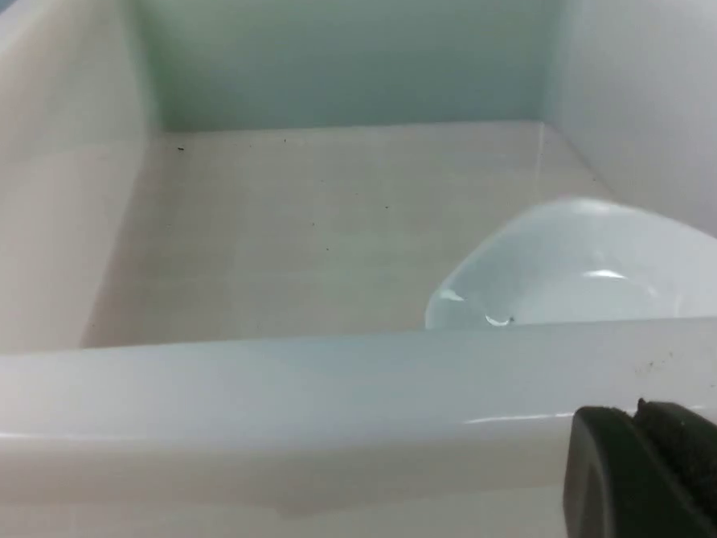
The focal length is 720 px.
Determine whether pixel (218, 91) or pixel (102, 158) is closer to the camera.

pixel (102, 158)

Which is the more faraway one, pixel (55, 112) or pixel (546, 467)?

pixel (55, 112)

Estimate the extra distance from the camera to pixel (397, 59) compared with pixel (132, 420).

43.0 cm

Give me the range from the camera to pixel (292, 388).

13.8 cm

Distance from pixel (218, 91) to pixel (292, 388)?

46.9 cm

